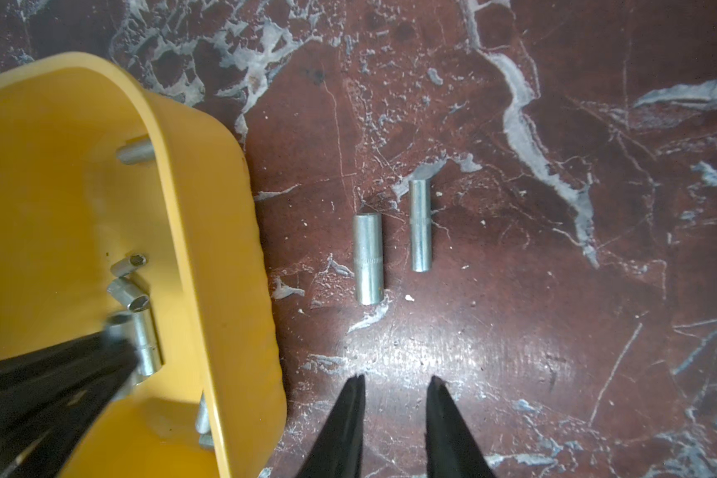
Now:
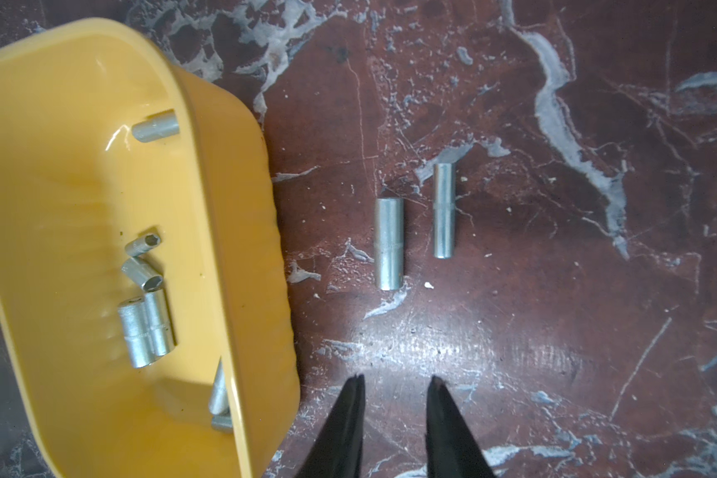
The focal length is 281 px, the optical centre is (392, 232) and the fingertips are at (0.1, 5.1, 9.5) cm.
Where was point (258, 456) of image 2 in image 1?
[242, 473]
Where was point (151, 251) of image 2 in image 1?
[136, 271]
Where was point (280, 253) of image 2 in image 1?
[264, 270]
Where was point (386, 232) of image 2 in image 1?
[365, 247]
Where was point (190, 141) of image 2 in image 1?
[165, 168]
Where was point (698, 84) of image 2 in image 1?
[654, 99]
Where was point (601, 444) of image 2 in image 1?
[582, 450]
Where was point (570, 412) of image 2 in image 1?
[551, 419]
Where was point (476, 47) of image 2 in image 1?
[446, 68]
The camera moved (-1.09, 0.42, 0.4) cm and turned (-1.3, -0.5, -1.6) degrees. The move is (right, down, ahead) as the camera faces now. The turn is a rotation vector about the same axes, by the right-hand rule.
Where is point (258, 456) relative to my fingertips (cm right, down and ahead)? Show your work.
Match in image 1: (242, 473)
Lens distortion: small
Corrected for the turn = (242, 473) rotated by (1.3, 0.5, 1.6) degrees = (241, 457)
Disparity in x = 241 − 258 = -17 px
Pixels from centre = 241 − 392 = -151 px
Depth = (focal length × move right − pixels from centre × move ahead) / disparity = (281 × (-1.09) − (-151) × 0.4) / (-17) = (-306.29 − (-60.4)) / (-17) = -245.89 / (-17) = 14.5 cm
Right of the camera ≈ -7.0 cm
Down from the camera ≈ 10.8 cm
From the fingertips = (right, down, depth) − fingertips = (-7.0, 10.8, 14.5) − (0.1, 5.1, 9.5) = (-7.1, 5.7, 5.0) cm
Would closing now pinch that exact spot? no
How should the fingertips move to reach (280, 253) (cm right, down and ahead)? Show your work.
Match in image 1: (264, 270)
Lens distortion: small
Corrected for the turn = (264, 270) rotated by (1.3, 0.5, 1.6) degrees = (266, 260)
Disparity in x = 266 − 280 = -14 px
Pixels from centre = 266 − 392 = -126 px
Depth = (focal length × move right − pixels from centre × move ahead) / disparity = (281 × (-1.09) − (-126) × 0.4) / (-14) = (-306.29 − (-50.4)) / (-14) = -255.89 / (-14) = 18.3 cm
Right of the camera = (x − centre x) × depth / focal length = (280 − 392) × 18.3 / 281 = -7.3 cm
Down from the camera = (y − centre y) × depth / focal length = (253 − 232) × 18.3 / 281 = 1.4 cm
From the fingertips = (right, down, depth) − fingertips = (-7.3, 1.4, 18.3) − (0.1, 5.1, 9.5) = (-7.4, -3.7, 8.8) cm
Would closing now pinch that exact spot? no
